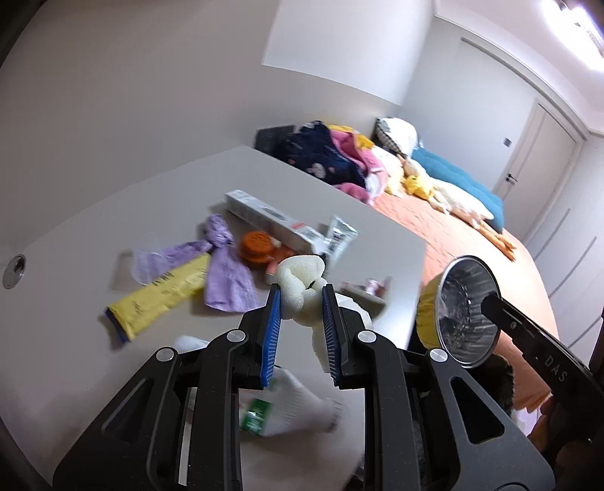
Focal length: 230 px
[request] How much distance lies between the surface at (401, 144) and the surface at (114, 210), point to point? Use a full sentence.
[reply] The surface at (114, 210) lies at a distance from the surface at (401, 144) of about 1.89 m.
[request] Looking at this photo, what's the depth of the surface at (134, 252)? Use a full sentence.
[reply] Along the camera's viewing axis, the surface at (134, 252) is 0.24 m out.
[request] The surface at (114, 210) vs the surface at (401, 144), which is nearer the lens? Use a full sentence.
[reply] From the camera's viewpoint, the closer of the surface at (114, 210) and the surface at (401, 144) is the surface at (114, 210).
